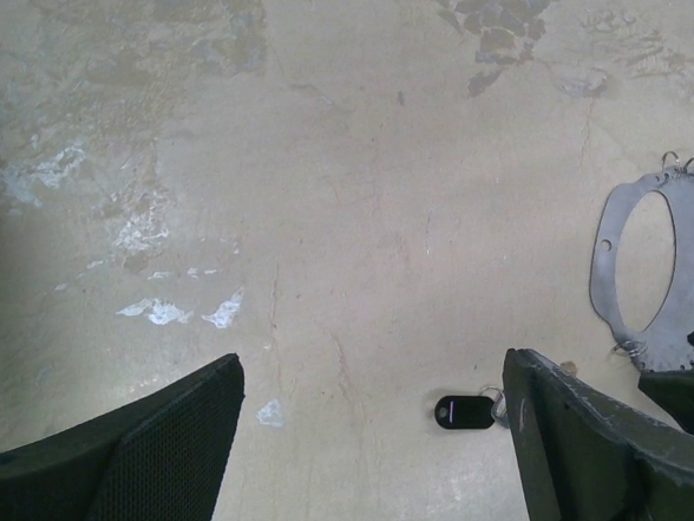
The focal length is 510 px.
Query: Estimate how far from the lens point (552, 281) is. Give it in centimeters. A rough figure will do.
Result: 35cm
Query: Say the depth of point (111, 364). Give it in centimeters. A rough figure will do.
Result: 32cm
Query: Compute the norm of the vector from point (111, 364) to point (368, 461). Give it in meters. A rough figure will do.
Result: 0.17m
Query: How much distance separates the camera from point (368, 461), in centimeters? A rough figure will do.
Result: 32cm
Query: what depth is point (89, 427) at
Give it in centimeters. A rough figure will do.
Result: 10cm
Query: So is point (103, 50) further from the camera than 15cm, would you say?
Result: yes
